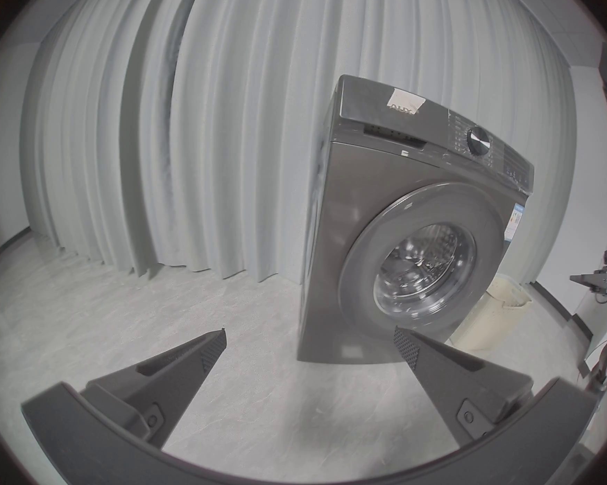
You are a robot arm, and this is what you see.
**Question:** What's the distance between pixel [412, 273] and pixel [148, 304] in inches? No need to be exact. Tell me briefly.
**Answer:** Around 46in, point to point.

**Question:** Tell me the distance from the viewpoint to pixel [225, 394]. I need it in inches. No need to be exact. Answer in a sentence.
**Answer:** Pixel [225, 394] sits about 18in away.

**Question:** what depth is pixel [169, 102] at
I need it in inches. No need to be exact. Tell me briefly.
**Answer:** 22in, roughly.

**Question:** Distance of pixel [252, 219] relative to pixel [225, 394] in inches? No need to be exact. Answer in a sentence.
**Answer:** I'd say 28in.

